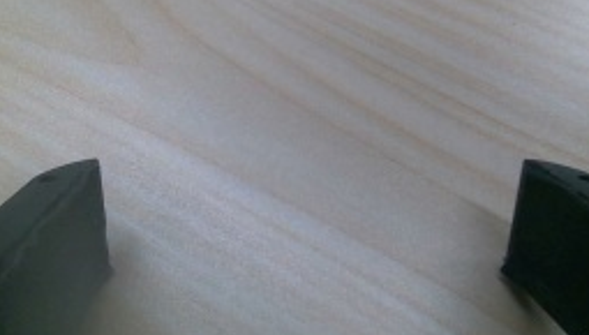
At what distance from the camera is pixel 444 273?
0.338 feet

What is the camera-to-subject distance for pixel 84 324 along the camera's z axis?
0.094m

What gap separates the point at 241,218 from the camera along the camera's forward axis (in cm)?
10.6

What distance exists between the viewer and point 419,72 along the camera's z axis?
0.126 meters

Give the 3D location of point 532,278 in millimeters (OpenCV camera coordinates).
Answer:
(42, 19, 91)

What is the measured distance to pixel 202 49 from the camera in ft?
0.415

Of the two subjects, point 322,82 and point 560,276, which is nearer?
point 560,276

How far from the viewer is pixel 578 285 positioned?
76 mm

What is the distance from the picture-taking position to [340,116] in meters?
0.119

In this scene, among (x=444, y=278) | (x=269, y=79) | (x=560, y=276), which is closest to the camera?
(x=560, y=276)

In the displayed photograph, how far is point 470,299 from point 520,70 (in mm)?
61

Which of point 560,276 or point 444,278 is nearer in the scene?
point 560,276

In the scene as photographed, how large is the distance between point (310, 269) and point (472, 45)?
73 millimetres

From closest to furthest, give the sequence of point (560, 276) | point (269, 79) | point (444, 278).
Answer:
point (560, 276), point (444, 278), point (269, 79)

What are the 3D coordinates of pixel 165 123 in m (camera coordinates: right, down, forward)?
(-0.030, -0.010, 0.116)

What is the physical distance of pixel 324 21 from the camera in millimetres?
132

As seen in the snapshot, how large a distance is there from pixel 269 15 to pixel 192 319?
8.0cm

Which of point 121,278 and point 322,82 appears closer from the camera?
point 121,278

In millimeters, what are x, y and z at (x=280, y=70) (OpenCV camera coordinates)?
(-4, -24, 124)

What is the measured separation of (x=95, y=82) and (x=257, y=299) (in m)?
0.067

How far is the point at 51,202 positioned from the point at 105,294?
33 millimetres

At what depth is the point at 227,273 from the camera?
0.101 metres
